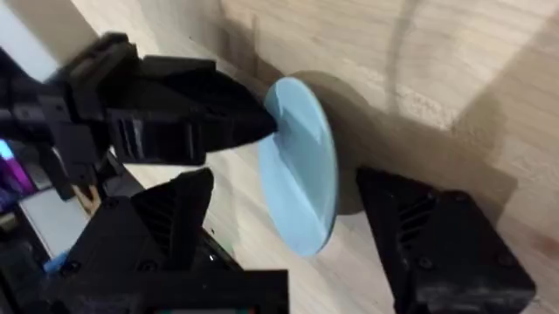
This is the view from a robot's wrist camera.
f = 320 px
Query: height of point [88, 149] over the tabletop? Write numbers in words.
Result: Twelve centimetres.
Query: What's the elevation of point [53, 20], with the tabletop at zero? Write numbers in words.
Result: Ten centimetres.
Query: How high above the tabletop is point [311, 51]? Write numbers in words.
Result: Zero centimetres.
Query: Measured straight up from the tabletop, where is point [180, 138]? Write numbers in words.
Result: Eight centimetres.
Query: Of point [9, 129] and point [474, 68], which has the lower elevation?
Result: Point [474, 68].
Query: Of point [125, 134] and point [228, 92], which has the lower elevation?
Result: Point [228, 92].
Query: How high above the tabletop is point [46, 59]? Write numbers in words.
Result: Twelve centimetres.
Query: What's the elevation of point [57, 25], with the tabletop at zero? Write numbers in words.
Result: Ten centimetres.
